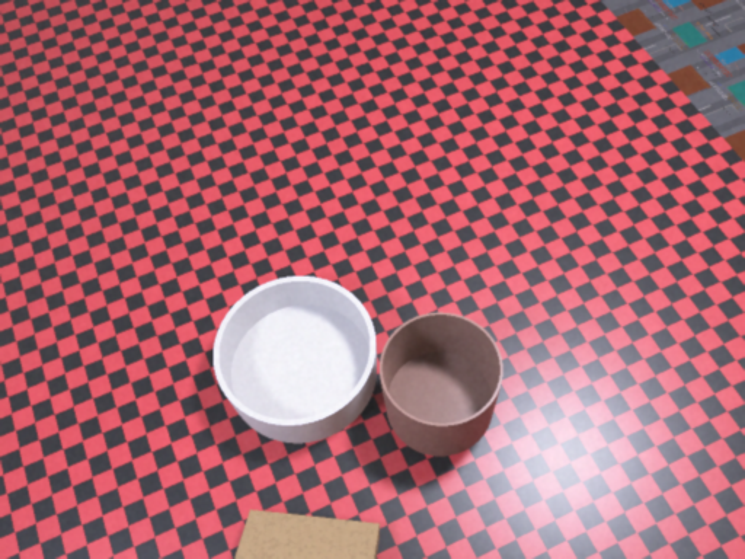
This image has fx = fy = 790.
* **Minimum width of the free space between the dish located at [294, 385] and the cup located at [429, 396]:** 0.3 inches
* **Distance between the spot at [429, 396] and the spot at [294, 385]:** 3.9 inches
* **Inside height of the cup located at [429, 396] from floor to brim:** 2.3 inches
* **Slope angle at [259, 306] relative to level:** 88 deg
